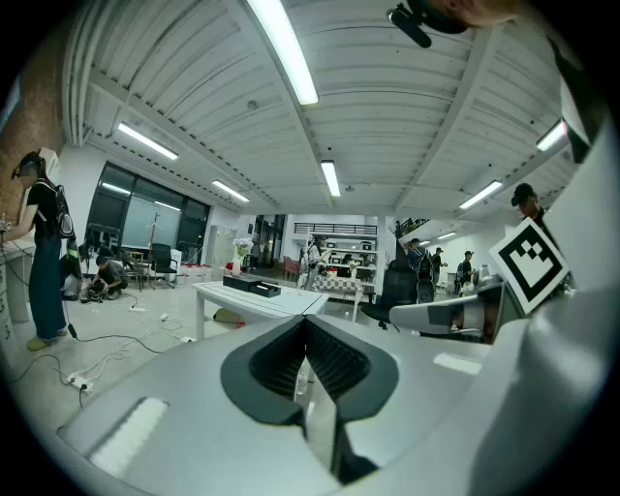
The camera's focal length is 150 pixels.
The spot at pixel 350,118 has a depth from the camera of 1.54 m.
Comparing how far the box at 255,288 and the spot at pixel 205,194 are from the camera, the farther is the spot at pixel 205,194.
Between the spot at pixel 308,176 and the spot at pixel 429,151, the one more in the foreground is the spot at pixel 429,151.
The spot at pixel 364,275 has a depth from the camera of 4.09 m.
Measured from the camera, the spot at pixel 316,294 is 1.08 m away.
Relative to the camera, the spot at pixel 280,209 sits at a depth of 5.07 m.
